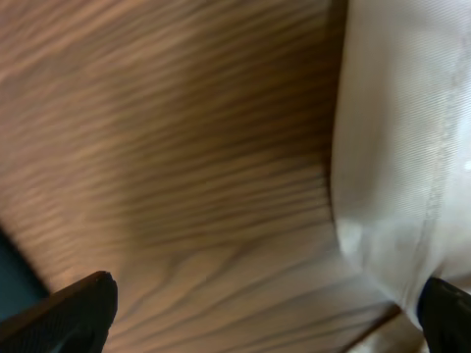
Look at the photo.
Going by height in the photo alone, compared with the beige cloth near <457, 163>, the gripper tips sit lower.
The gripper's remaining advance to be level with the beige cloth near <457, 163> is 2 cm.
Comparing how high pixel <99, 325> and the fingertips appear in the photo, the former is lower.
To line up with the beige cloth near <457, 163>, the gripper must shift right.
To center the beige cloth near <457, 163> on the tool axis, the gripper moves 6 cm right and 3 cm up.
